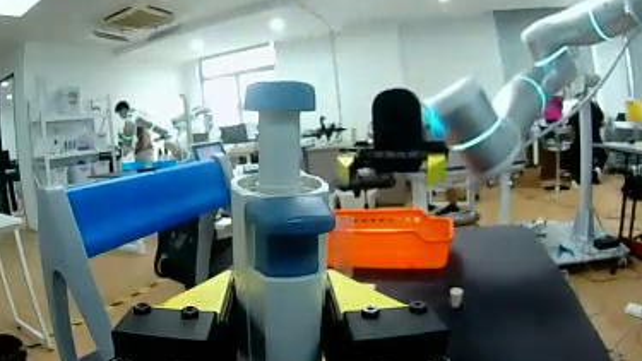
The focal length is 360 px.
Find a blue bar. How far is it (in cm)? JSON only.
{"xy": [117, 211], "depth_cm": 33.7}
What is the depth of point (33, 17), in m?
3.392
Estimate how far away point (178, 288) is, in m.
2.337
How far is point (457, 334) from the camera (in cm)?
41.0
